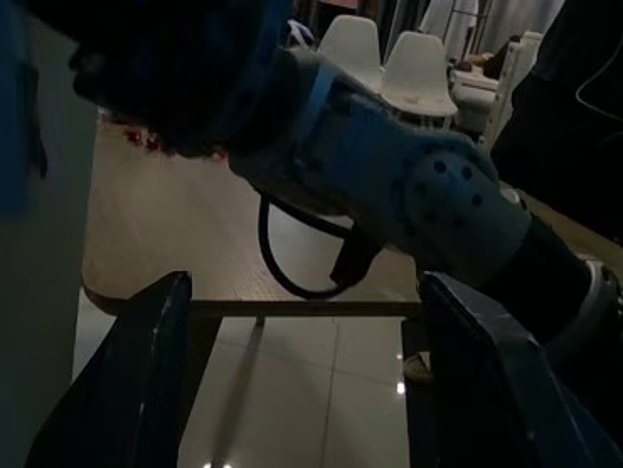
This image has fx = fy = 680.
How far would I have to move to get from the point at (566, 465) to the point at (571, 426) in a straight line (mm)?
6 mm
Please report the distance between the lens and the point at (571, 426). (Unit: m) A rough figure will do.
0.08 m
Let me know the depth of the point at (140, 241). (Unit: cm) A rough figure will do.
64 cm
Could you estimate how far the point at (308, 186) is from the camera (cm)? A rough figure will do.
27 cm
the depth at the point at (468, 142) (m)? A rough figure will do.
0.28 m
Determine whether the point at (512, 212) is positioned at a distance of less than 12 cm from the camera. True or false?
false
